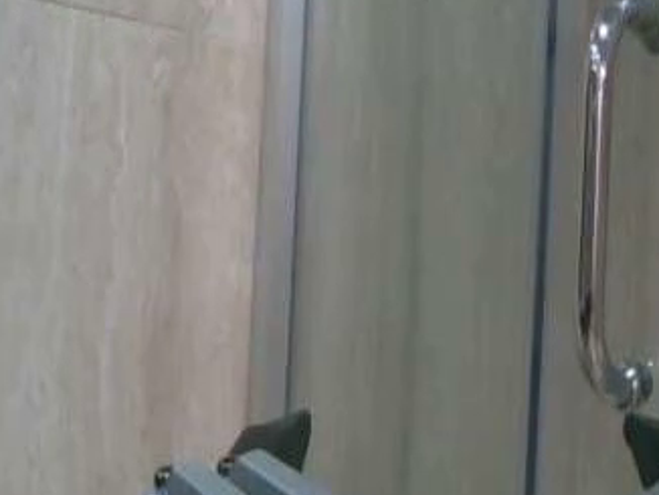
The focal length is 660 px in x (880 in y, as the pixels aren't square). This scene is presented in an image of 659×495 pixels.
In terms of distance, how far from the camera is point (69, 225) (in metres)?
0.62

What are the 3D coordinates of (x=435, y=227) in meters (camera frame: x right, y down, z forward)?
(0.076, -0.011, 0.458)

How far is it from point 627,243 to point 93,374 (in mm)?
491

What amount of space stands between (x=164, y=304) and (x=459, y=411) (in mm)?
337

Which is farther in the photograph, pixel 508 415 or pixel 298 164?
pixel 298 164

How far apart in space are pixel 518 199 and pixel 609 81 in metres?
0.08

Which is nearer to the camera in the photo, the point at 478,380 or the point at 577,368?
the point at 577,368

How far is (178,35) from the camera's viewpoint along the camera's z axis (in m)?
0.65

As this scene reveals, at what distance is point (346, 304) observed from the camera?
58.8 cm

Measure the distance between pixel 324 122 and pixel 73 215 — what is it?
0.749 ft

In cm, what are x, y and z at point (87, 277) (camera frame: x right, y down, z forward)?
(-20.9, 1.9, 62.8)

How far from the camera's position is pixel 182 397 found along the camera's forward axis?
0.66m

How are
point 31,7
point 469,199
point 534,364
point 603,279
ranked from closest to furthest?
point 603,279 → point 534,364 → point 469,199 → point 31,7

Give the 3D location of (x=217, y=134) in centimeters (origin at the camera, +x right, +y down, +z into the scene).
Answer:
(-10.4, -8.3, 66.3)

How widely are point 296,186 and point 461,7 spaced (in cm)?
26.2

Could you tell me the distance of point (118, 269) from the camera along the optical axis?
637 mm

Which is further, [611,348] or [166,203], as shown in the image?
[166,203]

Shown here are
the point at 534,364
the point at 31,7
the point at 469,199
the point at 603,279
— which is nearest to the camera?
the point at 603,279

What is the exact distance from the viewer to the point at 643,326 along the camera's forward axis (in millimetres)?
303

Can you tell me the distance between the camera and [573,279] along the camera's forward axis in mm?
321

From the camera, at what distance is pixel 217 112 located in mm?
662

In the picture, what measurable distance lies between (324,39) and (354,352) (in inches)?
9.10

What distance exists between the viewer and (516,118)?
37.3cm
